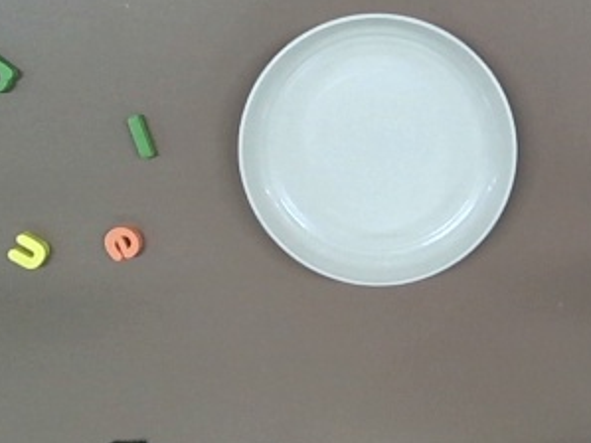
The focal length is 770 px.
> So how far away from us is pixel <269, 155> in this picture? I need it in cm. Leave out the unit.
57.3
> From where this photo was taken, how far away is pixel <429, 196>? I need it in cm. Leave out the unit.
57.1
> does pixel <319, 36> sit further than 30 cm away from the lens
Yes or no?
Yes
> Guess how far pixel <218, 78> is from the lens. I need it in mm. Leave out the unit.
571
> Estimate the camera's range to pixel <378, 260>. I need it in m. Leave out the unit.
0.581
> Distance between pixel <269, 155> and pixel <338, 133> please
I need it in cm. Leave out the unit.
5.3
